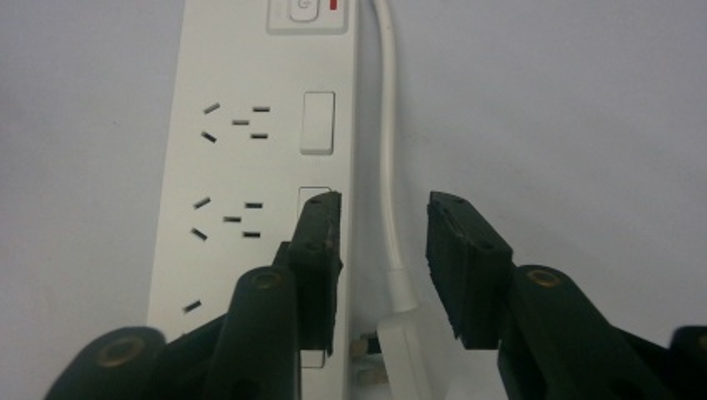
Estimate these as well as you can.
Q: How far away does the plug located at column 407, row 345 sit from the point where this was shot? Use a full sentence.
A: The plug located at column 407, row 345 sits 13.3 centimeters from the camera.
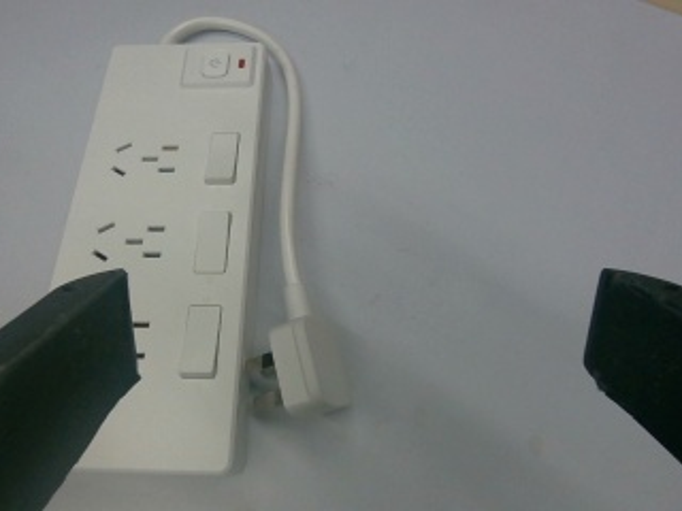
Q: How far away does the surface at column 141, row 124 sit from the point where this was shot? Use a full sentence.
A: The surface at column 141, row 124 sits 22.7 centimeters from the camera.
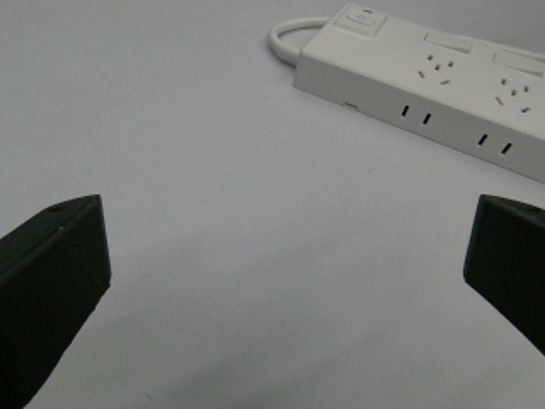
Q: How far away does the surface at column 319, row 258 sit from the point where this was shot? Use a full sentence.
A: The surface at column 319, row 258 sits 15.9 centimeters from the camera.
